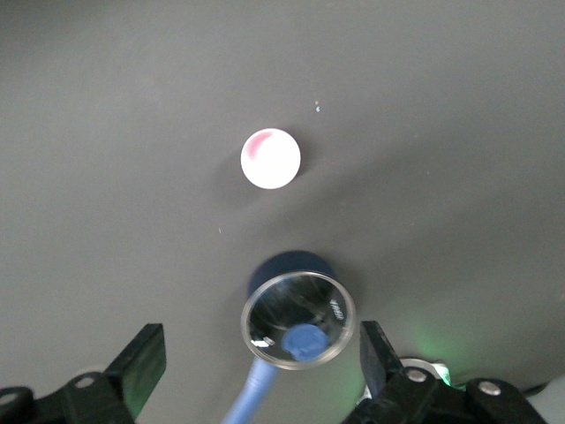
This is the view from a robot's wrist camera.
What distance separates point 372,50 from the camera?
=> 48.7 cm or so.
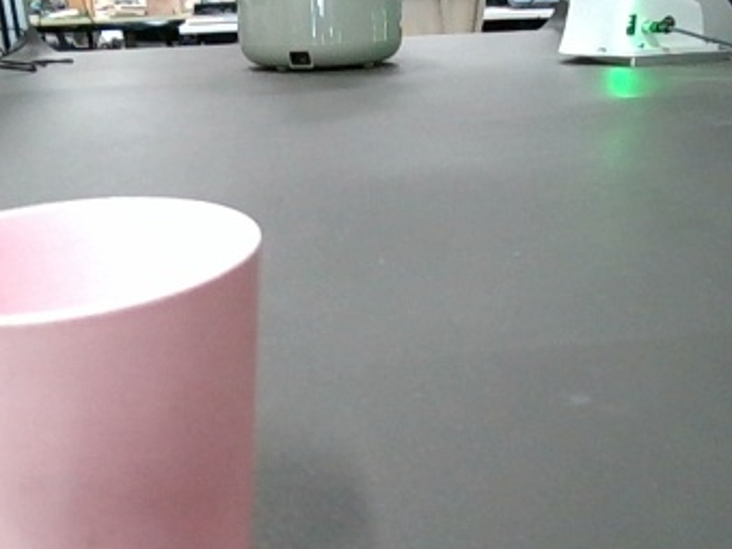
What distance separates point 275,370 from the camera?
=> 29.3 cm or so.
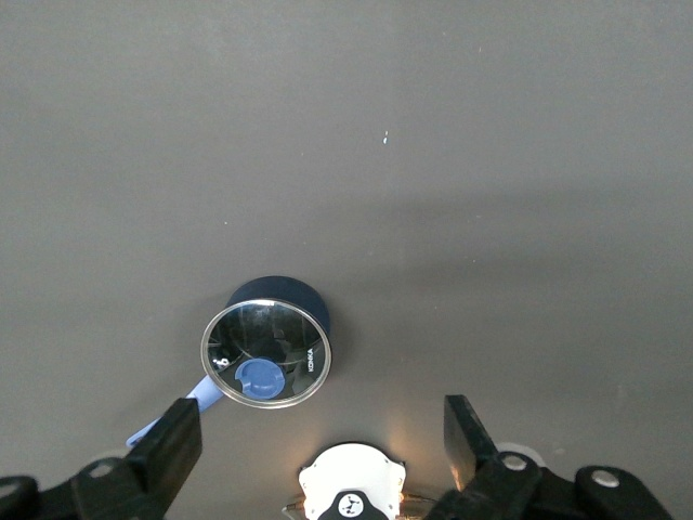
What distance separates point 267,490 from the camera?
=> 76.4 cm or so.
